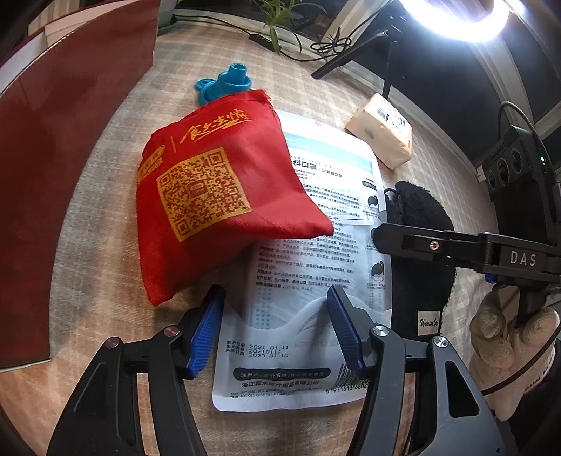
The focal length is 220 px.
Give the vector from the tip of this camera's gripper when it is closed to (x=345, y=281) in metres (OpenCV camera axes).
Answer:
(0.045, -0.004, 0.000)

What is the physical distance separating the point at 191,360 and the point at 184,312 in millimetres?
51

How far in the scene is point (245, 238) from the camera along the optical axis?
0.297 ft

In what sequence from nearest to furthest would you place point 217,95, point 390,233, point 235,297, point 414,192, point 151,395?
point 151,395 < point 235,297 < point 390,233 < point 217,95 < point 414,192

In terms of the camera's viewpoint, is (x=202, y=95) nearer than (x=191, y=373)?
No

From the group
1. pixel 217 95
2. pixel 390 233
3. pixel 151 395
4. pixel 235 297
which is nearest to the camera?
pixel 151 395

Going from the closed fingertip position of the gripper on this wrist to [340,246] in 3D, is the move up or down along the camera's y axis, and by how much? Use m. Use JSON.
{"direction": "up", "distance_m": 0.026}

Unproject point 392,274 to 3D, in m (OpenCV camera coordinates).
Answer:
(0.101, 0.035, 0.166)

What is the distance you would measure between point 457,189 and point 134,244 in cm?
61.9

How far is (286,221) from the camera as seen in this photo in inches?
3.71

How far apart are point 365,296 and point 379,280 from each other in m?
0.018

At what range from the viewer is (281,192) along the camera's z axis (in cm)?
10.3

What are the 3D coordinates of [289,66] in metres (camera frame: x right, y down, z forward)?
(0.021, -0.264, 0.267)

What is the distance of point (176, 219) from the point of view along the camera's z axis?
87 mm

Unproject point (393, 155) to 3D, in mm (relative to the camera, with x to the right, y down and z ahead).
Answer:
(150, -99, 234)

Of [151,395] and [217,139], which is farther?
[217,139]

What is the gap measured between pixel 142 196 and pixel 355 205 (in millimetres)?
141

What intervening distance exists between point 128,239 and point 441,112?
79.7cm

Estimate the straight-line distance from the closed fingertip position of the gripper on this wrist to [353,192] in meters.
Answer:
0.092

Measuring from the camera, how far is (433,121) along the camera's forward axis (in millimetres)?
486

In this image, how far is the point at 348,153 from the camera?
0.579 ft

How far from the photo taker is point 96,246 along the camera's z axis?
100mm

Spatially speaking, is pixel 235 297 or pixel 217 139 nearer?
pixel 217 139

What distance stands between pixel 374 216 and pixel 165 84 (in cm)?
24.0

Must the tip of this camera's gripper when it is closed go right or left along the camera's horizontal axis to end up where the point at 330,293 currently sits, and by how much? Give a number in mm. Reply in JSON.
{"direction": "right", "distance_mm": 31}

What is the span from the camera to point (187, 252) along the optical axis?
0.089 m

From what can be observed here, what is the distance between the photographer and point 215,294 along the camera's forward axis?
10.5cm
